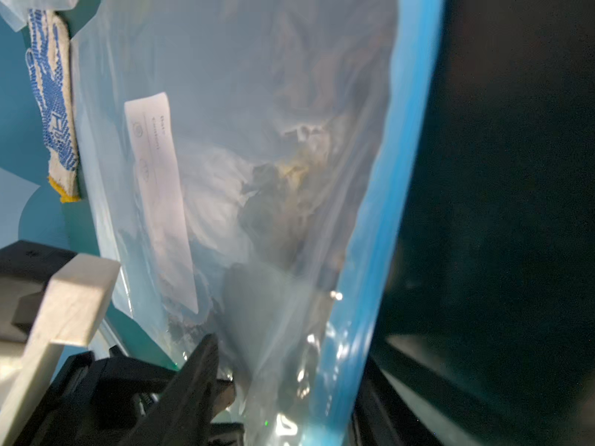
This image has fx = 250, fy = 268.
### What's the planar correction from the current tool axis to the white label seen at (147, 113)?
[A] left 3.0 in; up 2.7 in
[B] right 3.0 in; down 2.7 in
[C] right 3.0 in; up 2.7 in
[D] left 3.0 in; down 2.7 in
A

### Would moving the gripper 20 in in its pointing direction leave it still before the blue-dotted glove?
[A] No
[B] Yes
A

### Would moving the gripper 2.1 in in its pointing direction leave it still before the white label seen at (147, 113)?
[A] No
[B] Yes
B

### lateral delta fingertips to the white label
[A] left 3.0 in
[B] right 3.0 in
A

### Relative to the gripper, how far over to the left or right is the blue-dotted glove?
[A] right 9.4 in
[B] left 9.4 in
B

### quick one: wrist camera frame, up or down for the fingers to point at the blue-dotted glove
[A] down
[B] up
B

